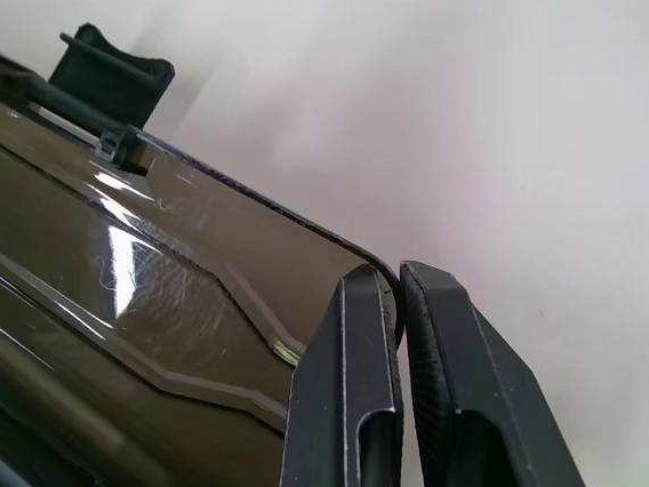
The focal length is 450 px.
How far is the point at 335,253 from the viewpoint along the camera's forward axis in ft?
0.325

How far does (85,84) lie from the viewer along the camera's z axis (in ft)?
0.426

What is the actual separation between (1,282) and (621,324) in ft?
0.544

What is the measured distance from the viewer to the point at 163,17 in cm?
16.9

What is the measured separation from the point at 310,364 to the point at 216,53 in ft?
0.436

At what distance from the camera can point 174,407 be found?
105mm

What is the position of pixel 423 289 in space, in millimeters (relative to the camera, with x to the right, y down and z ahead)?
(17, 8, 79)

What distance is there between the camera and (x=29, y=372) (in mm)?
114

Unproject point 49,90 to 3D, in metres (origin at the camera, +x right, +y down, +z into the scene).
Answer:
(-0.081, -0.045, 0.131)

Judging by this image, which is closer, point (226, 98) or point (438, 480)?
point (438, 480)

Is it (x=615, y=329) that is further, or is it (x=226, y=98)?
(x=226, y=98)

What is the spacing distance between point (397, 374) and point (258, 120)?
10.9 cm

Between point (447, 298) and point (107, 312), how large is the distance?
8.6 cm

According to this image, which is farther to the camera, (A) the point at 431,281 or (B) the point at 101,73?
(B) the point at 101,73

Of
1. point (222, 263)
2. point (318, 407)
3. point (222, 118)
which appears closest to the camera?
point (318, 407)

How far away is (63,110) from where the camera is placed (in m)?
0.130

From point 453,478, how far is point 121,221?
3.95 inches

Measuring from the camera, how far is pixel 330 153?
142 mm

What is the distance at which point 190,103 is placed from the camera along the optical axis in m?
0.156

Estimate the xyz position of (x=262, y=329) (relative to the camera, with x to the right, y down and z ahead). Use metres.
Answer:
(-0.014, 0.020, 0.102)

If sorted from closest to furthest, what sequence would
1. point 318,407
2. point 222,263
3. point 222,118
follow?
point 318,407
point 222,263
point 222,118

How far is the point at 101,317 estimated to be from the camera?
0.378 ft

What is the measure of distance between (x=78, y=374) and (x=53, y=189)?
2.11 inches
